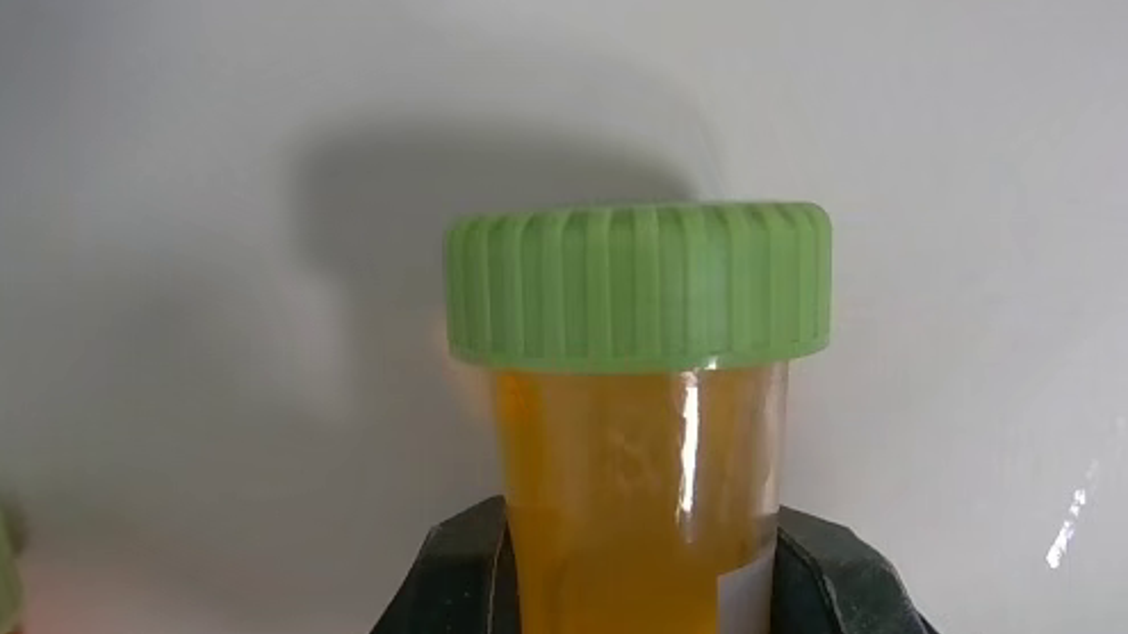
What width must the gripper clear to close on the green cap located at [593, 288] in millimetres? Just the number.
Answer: 13
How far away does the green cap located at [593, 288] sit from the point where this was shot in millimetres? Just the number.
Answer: 71
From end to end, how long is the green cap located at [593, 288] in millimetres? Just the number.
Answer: 34
